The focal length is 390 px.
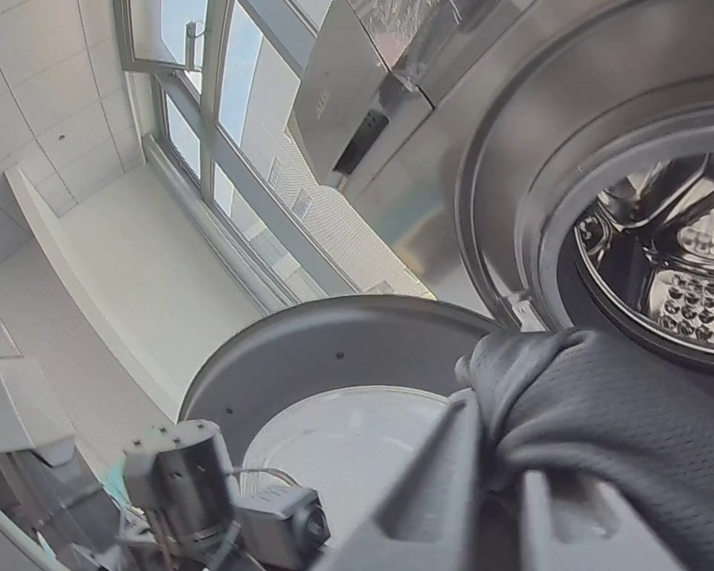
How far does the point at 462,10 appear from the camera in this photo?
170mm

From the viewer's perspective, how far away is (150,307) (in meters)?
3.586

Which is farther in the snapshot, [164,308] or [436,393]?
[164,308]

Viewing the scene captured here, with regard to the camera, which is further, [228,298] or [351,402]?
[228,298]

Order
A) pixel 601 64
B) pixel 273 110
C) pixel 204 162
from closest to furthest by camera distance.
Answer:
pixel 601 64 → pixel 273 110 → pixel 204 162

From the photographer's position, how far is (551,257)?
267 mm

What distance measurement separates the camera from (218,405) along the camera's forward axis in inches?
15.48

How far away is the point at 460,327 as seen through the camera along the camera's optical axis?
13.82 inches

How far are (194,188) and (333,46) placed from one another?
13.177 feet

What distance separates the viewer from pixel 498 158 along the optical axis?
24.2 cm

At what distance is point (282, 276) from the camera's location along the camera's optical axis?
3.866 metres

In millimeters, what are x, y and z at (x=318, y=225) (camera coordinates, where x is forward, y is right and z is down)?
(2565, -255, -379)

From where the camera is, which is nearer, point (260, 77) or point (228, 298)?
point (260, 77)

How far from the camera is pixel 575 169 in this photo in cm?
20.2

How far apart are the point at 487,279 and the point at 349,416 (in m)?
0.180

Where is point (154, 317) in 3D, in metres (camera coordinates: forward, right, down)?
(3.576, -1.835, 0.337)

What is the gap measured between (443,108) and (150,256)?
4008mm

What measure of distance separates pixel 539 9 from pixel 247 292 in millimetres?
3944

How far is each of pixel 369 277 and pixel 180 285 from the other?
2.079 metres

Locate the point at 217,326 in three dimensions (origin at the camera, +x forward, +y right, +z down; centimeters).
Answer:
(374.9, -129.7, 39.7)

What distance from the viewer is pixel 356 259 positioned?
2520mm

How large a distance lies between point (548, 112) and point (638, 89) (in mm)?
57

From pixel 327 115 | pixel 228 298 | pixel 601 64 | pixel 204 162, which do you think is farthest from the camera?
pixel 228 298
